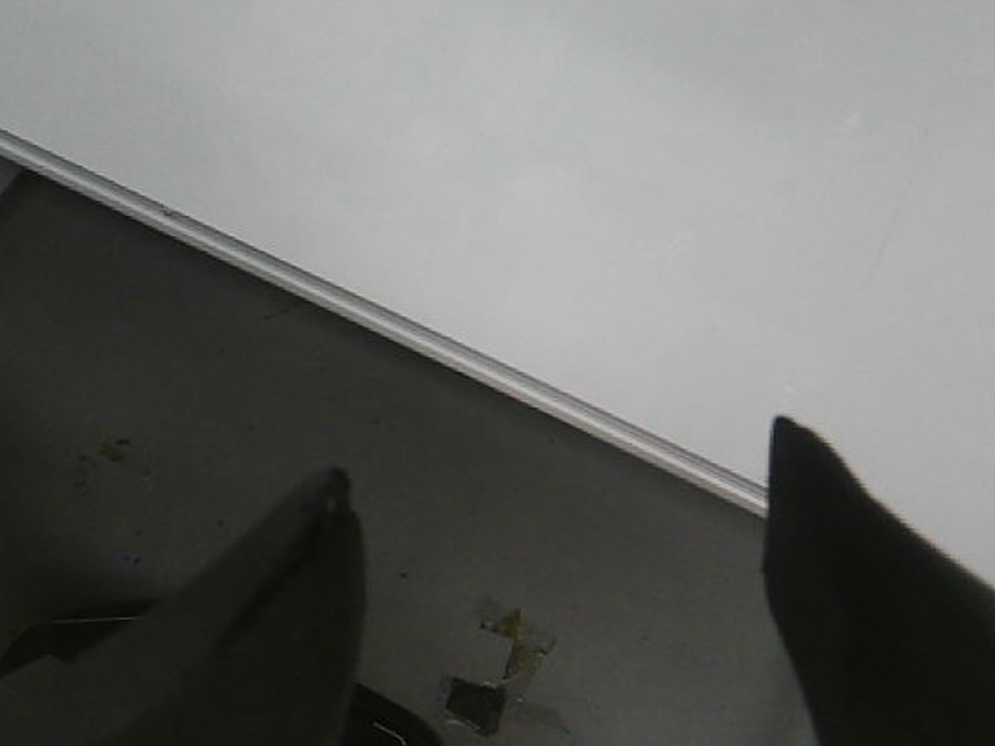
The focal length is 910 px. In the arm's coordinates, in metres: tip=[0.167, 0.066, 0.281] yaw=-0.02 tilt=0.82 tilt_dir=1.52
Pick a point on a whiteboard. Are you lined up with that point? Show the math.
Whiteboard: pixel (774, 133)
Going straight down, the gripper lands at: (545, 719)
Offset right in the image ≈ 0.092 m
Offset up in the image ≈ 0.199 m
Image right, in the arm's axes = (cos(yaw), sin(yaw)) = (cos(-0.02), sin(-0.02)) = (1.000, -0.020)
Image up, in the arm's axes = (-sin(yaw), cos(yaw)) = (0.020, 1.000)
Move = offset right × image right + offset up × image up = 0.092 × (1.000, -0.020) + 0.199 × (0.020, 1.000) = (0.096, 0.197) m
New position = tip + move = (0.167, 0.066) + (0.096, 0.197) = (0.263, 0.263) m
Distance to move = √(0.096² + 0.197²) = 0.219 m
Lined up (within 0.02 m)? 0.219 ≥ 0.02, so no
